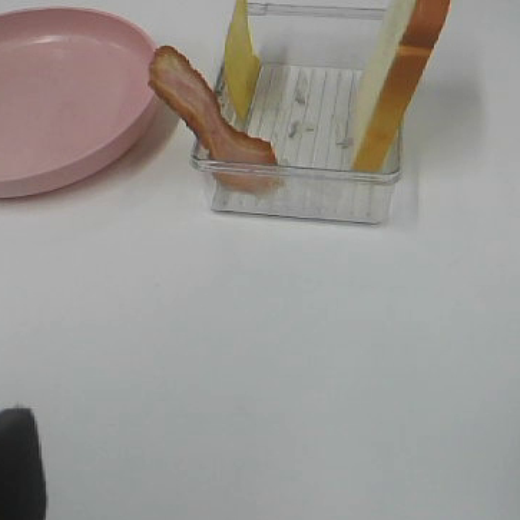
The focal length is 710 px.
(1) Lining up with the bacon strip — what's the left/right and up/down move for the gripper?
Solution: Aiming the tool tip at the bacon strip without moving forward requires 5.4 centimeters left and 1.6 centimeters up.
(2) Compute the distance along the gripper's forward axis from the finger tips to the bacon strip.
Solution: The approach depth from the fingertips to the bacon strip is about 34.9 centimeters.
(3) I need to center on the slice located at [417, 10]. Shift left or right?
Solution: From the hand's current position, the slice located at [417, 10] is to the right.
(4) How far above or below the gripper's pointing line is the slice located at [417, 10] in the wrist camera image?
Solution: Looking through the wrist camera, the vertical separation between the gripper's forward line and the slice located at [417, 10] is 5.9 centimeters up.
